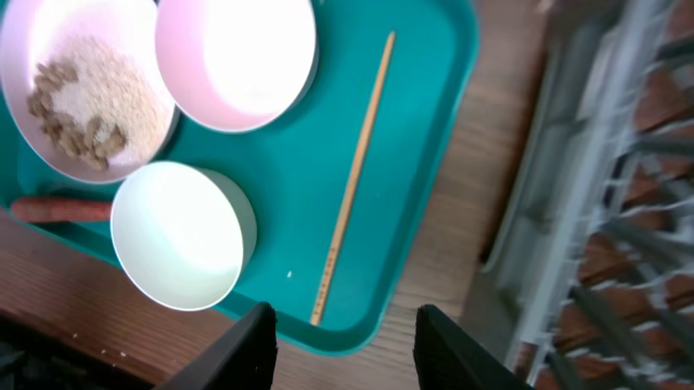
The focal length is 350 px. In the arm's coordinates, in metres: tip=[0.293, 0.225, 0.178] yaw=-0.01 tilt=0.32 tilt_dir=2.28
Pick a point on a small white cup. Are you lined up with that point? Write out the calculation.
Small white cup: pixel (184, 228)
Spot straight below the gripper: (396, 197)
Offset right in the picture ≈ -0.187 m
Offset up in the picture ≈ -0.038 m
Picture right, in the arm's axes = (cos(yaw), sin(yaw)) = (cos(-0.01), sin(-0.01)) = (1.000, -0.010)
Picture up, in the arm's axes = (-sin(yaw), cos(yaw)) = (0.010, 1.000)
Move = offset right × picture right + offset up × picture up = -0.187 × (1.000, -0.010) + (-0.038) × (0.010, 1.000) = (-0.187, -0.036) m
Goal = tip + move = (0.293, 0.225) + (-0.187, -0.036) = (0.106, 0.189) m
Distance to move = √((-0.187)² + (-0.036)²) = 0.190 m
Lined up (within 0.02 m)? 0.190 ≥ 0.02, so no
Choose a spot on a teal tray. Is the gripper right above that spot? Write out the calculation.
Teal tray: pixel (287, 160)
Spot straight below the gripper: (396, 197)
Offset right in the picture ≈ -0.088 m
Offset up in the picture ≈ 0.025 m
Picture right, in the arm's axes = (cos(yaw), sin(yaw)) = (cos(-0.01), sin(-0.01)) = (1.000, -0.010)
Picture up, in the arm's axes = (-sin(yaw), cos(yaw)) = (0.010, 1.000)
Move = offset right × picture right + offset up × picture up = -0.088 × (1.000, -0.010) + 0.025 × (0.010, 1.000) = (-0.088, 0.026) m
Goal = tip + move = (0.293, 0.225) + (-0.088, 0.026) = (0.205, 0.251) m
Distance to move = √((-0.088)² + 0.026²) = 0.092 m
Lined up (within 0.02 m)? 0.092 ≥ 0.02, so no
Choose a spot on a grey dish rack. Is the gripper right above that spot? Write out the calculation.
Grey dish rack: pixel (587, 150)
Spot straight below the gripper: (396, 197)
Offset right in the picture ≈ 0.086 m
Offset up in the picture ≈ 0.044 m
Picture right, in the arm's axes = (cos(yaw), sin(yaw)) = (cos(-0.01), sin(-0.01)) = (1.000, -0.010)
Picture up, in the arm's axes = (-sin(yaw), cos(yaw)) = (0.010, 1.000)
Move = offset right × picture right + offset up × picture up = 0.086 × (1.000, -0.010) + 0.044 × (0.010, 1.000) = (0.086, 0.043) m
Goal = tip + move = (0.293, 0.225) + (0.086, 0.043) = (0.379, 0.268) m
Distance to move = √(0.086² + 0.043²) = 0.096 m
Lined up (within 0.02 m)? 0.096 ≥ 0.02, so no
